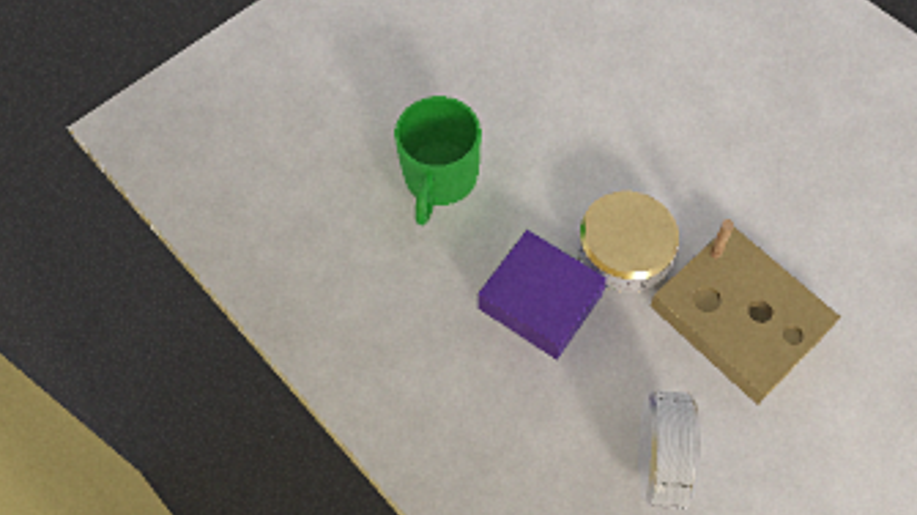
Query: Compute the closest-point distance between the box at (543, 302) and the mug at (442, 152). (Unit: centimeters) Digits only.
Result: 7.0
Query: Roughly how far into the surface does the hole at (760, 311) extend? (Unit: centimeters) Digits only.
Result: 1.5
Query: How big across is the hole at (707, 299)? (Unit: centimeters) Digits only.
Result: 2.4
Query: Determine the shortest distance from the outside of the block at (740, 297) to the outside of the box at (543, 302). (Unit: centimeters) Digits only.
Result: 4.1
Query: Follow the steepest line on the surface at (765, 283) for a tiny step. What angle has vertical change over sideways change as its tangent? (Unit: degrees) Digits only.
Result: 0
